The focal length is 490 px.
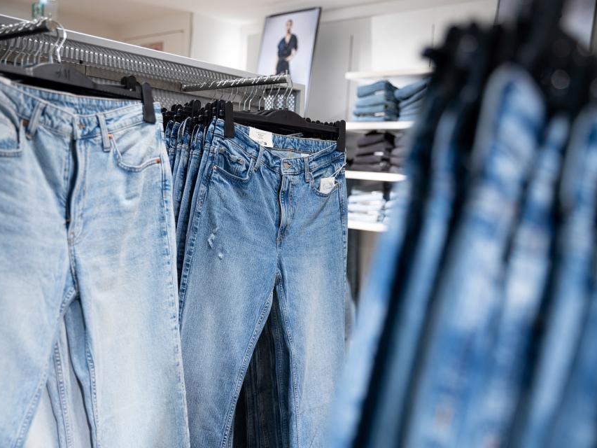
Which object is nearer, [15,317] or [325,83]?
[15,317]

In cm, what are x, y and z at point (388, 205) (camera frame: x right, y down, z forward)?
(54, -11, 297)

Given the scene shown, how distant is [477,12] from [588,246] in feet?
9.77

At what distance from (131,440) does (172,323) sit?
257 mm

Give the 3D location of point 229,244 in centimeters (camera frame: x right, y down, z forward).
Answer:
(-17, 5, 122)

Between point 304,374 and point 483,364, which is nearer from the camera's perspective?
point 483,364

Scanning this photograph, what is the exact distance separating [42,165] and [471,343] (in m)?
0.83

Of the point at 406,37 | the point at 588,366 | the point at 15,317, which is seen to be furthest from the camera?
the point at 406,37

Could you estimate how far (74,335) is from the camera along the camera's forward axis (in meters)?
1.00

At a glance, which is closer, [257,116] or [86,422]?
[86,422]

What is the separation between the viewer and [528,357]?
390 millimetres

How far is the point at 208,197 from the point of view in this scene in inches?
46.4

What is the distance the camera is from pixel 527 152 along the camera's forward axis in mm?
386

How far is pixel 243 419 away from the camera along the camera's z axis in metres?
1.52

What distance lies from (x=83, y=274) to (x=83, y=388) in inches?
9.5

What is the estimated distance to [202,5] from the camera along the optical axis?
4081mm

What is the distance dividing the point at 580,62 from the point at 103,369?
0.97 m

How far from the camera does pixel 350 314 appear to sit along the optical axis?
2.87 metres

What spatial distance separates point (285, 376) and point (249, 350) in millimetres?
161

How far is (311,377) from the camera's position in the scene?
4.51 feet

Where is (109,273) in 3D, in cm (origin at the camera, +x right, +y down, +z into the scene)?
(-38, 10, 100)

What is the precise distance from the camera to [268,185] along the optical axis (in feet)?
4.05

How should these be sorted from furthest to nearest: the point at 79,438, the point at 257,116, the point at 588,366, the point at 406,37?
1. the point at 406,37
2. the point at 257,116
3. the point at 79,438
4. the point at 588,366
